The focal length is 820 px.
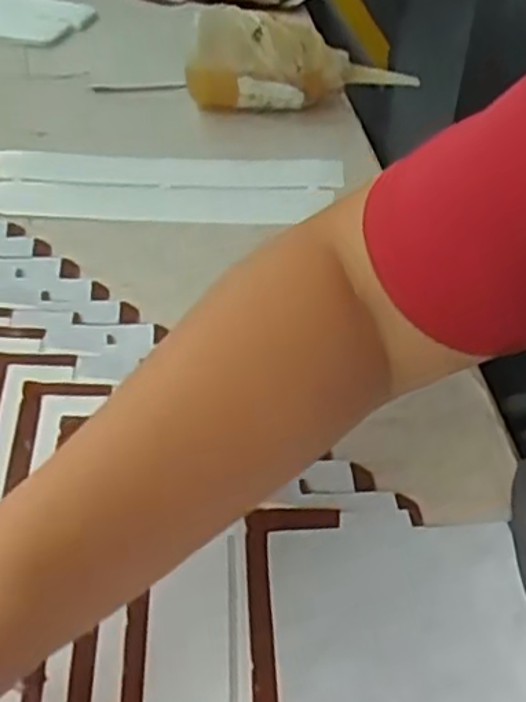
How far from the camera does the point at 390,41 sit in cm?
116.3

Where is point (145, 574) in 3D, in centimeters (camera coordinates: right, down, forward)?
(-3.9, 7.4, 27.8)

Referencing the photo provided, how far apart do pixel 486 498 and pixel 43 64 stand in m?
0.482

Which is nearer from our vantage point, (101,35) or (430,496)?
(430,496)

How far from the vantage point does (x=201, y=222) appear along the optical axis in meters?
0.518

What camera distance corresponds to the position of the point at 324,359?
313 millimetres

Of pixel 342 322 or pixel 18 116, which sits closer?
pixel 342 322

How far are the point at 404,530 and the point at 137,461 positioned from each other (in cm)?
14.0

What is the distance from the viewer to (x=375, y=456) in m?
0.384

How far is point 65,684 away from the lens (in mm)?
305

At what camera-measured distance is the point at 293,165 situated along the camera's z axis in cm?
54.1

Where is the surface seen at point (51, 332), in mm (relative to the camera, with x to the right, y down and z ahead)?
(-111, -10, 441)

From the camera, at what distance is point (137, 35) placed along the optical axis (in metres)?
0.693

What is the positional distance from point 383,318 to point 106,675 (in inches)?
6.59

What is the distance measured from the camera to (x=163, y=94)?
2.039ft

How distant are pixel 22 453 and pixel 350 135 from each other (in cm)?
34.2

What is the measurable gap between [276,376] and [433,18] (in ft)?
3.294

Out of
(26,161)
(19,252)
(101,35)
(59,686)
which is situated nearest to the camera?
(59,686)

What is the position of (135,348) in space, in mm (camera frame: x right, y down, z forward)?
(-66, -1, 434)

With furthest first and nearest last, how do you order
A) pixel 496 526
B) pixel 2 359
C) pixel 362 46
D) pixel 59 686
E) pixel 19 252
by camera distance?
pixel 362 46 > pixel 19 252 > pixel 2 359 > pixel 496 526 > pixel 59 686

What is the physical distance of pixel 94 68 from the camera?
2.097ft

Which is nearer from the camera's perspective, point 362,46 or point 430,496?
point 430,496

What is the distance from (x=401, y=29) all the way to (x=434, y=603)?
98.9 centimetres
